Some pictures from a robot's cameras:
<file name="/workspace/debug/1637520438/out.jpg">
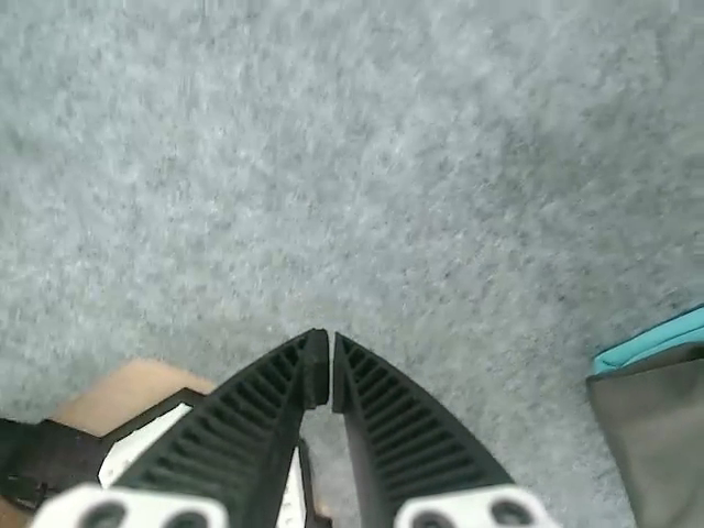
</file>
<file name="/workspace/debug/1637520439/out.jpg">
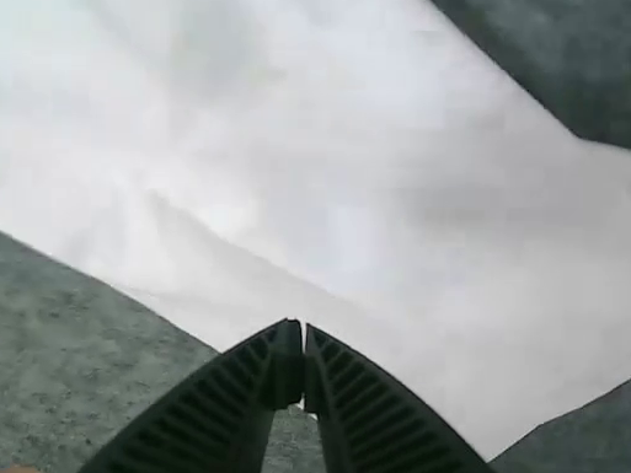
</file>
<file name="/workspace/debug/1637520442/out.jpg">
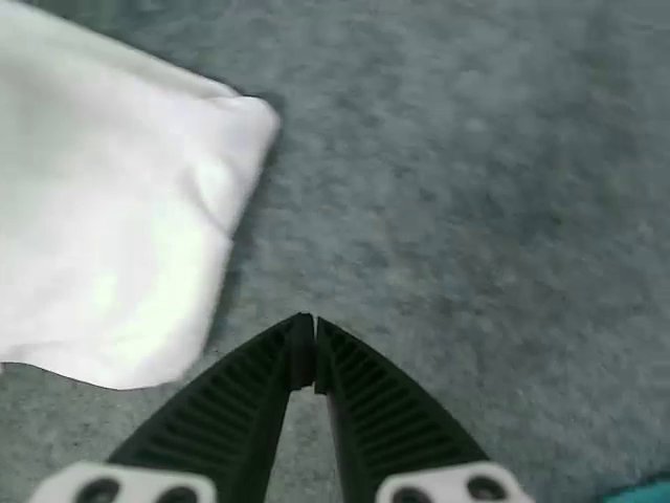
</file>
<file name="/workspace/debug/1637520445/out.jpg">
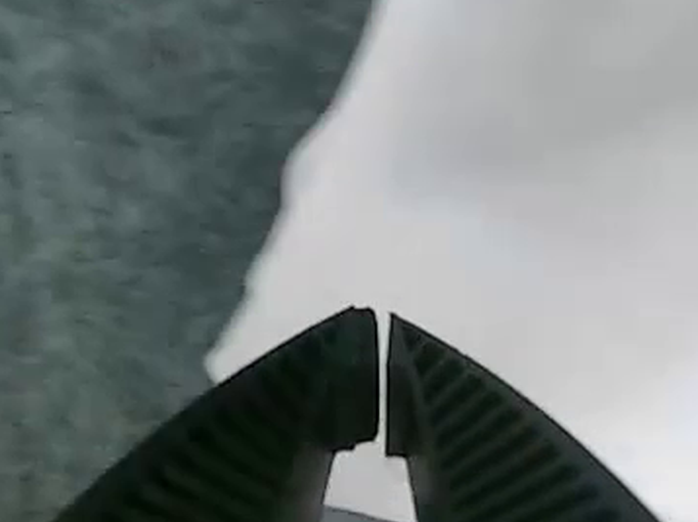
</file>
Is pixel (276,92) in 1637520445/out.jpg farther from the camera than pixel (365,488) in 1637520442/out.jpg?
Yes
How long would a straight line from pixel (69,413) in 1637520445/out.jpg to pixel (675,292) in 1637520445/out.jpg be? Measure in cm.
14.8
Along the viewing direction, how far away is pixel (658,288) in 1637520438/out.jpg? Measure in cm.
23.4
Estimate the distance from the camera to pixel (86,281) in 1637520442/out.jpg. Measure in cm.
22.1
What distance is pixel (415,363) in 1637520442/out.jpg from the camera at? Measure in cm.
24.6
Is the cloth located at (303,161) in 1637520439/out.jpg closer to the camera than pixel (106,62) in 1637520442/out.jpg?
Yes
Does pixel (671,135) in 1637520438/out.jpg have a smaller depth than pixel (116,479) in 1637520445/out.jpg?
No
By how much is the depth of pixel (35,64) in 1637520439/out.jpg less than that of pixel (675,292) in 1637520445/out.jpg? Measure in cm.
3.5
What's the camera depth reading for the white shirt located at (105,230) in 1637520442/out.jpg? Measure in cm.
21.8
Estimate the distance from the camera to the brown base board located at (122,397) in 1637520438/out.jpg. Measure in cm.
25.5
